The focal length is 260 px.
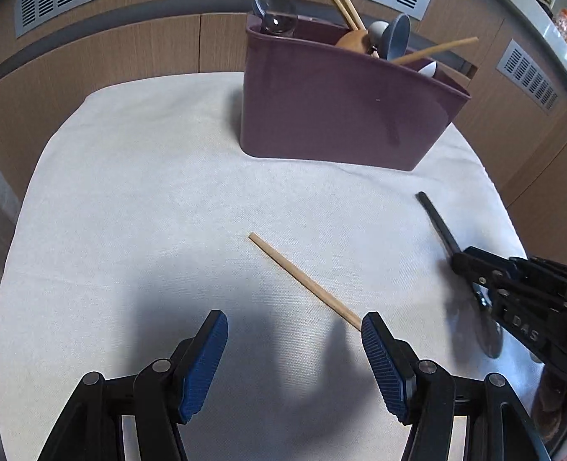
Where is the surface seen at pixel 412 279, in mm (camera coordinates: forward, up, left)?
(166, -34, -92)

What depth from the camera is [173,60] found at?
267 millimetres

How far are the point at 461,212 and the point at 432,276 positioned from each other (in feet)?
0.32

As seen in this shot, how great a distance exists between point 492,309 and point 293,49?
0.709 feet

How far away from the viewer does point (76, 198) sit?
0.519 feet

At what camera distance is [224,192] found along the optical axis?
0.18m

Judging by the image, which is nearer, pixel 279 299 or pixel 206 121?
pixel 279 299

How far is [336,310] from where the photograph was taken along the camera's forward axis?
146mm

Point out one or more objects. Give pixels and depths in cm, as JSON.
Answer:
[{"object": "white cloth", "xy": [146, 180], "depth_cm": 17.6}, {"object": "single wooden chopstick", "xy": [304, 283], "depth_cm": 15.2}, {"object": "purple utensil bin", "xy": [334, 104], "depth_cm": 16.4}]

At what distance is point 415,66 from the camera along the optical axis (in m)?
0.19

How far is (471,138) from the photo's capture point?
42.5cm

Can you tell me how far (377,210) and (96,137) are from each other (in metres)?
0.28

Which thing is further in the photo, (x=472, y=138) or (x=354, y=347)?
(x=472, y=138)

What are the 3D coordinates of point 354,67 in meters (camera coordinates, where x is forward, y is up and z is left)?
(0.137, 0.105, -0.044)

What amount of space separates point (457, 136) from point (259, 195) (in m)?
0.31

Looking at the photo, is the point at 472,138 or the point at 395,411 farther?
the point at 472,138

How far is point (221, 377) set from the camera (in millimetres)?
116

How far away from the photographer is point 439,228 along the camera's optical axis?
197mm
